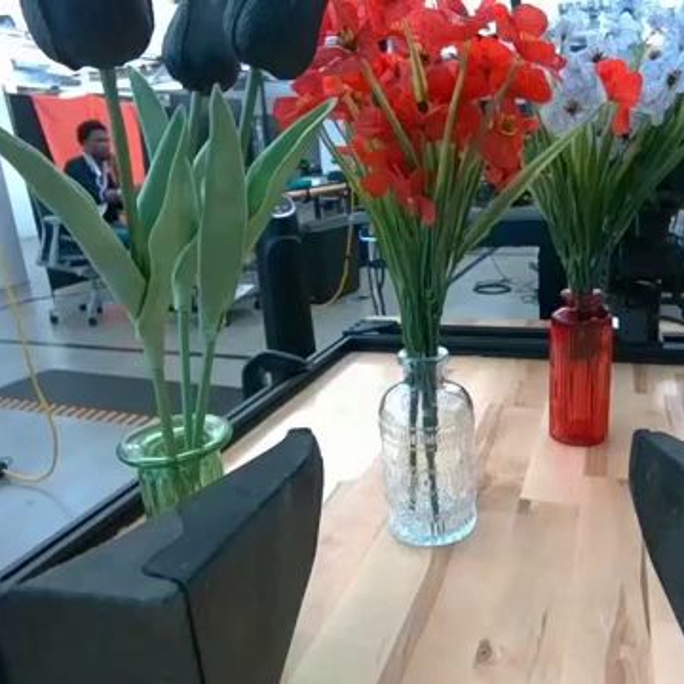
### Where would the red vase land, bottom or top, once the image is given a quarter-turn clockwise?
bottom

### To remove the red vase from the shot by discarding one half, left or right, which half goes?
right

